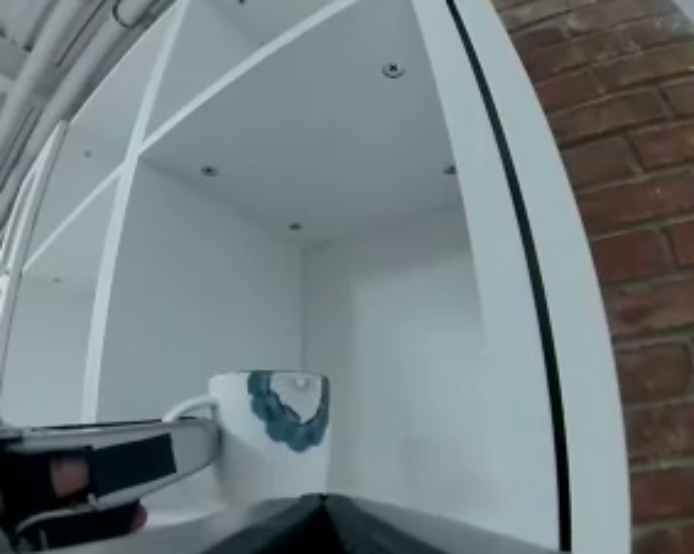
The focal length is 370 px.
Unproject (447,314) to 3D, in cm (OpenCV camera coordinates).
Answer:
(10.0, 3.7, 35.9)

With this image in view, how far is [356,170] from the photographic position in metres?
0.340

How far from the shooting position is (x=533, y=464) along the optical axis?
0.288 ft

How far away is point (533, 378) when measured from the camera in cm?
9.5

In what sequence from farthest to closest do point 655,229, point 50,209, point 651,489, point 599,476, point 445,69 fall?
point 50,209, point 655,229, point 651,489, point 445,69, point 599,476

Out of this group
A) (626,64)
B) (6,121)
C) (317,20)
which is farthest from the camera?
(6,121)

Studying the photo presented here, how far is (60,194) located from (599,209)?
2.787ft

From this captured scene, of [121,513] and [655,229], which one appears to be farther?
[655,229]

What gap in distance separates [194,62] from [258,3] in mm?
151

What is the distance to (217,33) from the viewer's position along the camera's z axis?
43.9cm

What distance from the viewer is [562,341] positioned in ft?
0.305

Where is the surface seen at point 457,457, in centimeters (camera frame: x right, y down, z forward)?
(10.3, 16.3, 31.0)

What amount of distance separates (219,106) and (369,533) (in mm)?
281

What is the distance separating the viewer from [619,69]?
0.402 meters

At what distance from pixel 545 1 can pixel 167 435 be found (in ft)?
2.433

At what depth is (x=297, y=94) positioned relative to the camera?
0.255 meters

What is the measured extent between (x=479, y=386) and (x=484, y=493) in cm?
9.8

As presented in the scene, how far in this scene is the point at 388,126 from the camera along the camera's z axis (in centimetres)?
29.0

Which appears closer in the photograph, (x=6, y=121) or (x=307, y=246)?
(x=307, y=246)

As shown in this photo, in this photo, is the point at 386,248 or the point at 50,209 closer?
the point at 386,248

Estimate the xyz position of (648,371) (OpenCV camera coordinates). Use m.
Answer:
(0.293, 0.084, 0.298)

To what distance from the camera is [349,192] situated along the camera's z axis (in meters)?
0.373

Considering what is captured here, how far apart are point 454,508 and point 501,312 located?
11.05 inches
